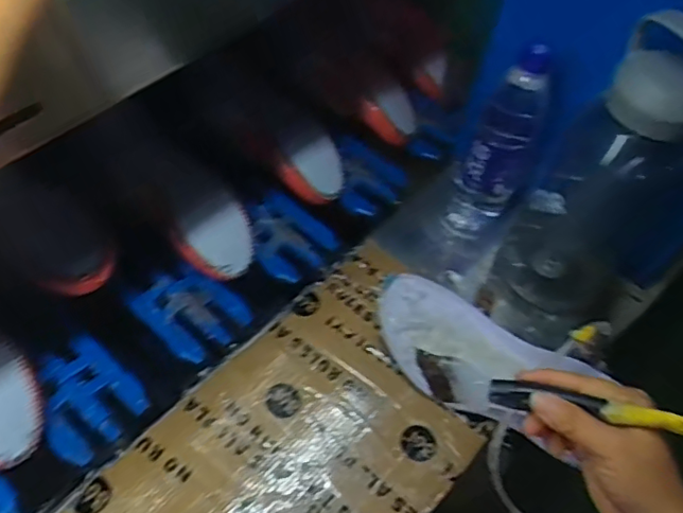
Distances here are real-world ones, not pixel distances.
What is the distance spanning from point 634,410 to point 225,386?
358 millimetres

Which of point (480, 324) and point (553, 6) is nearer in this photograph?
point (480, 324)

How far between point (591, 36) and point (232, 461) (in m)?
0.69

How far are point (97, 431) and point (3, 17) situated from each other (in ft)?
1.56

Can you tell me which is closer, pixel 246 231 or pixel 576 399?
pixel 576 399

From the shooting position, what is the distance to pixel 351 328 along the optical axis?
0.64 m

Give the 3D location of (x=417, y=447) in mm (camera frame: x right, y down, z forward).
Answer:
(72, 182, 575)

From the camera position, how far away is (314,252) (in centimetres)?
73.4

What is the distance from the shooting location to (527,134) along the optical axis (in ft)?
2.23

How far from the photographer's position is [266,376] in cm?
59.7

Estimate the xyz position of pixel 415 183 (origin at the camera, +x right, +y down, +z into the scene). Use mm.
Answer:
(100, -98, 820)

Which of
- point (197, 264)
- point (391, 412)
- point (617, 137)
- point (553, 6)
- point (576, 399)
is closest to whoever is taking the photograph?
point (576, 399)

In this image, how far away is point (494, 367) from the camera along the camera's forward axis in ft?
2.01

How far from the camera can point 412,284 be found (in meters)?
0.64

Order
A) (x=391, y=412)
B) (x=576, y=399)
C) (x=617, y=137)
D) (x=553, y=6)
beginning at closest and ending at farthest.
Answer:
(x=576, y=399) → (x=617, y=137) → (x=391, y=412) → (x=553, y=6)

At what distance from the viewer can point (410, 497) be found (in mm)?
549

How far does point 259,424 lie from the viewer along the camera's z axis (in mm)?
569

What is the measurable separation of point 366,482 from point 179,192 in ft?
1.30

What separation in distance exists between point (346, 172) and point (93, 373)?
0.40 meters

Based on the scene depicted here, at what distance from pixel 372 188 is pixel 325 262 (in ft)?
0.50

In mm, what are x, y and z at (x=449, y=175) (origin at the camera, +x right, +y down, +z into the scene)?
(137, -103, 771)

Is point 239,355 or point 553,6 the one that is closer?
point 239,355

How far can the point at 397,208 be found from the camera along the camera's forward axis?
0.83m
